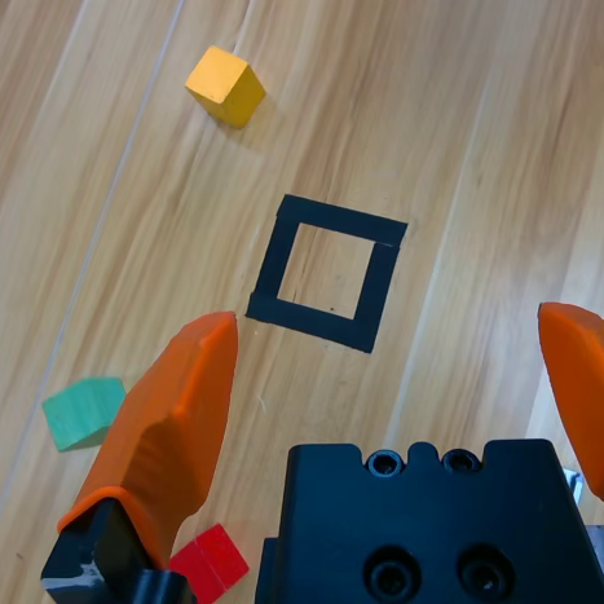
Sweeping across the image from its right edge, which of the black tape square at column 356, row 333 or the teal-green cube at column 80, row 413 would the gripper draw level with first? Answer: the black tape square
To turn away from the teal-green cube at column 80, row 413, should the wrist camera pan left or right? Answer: right
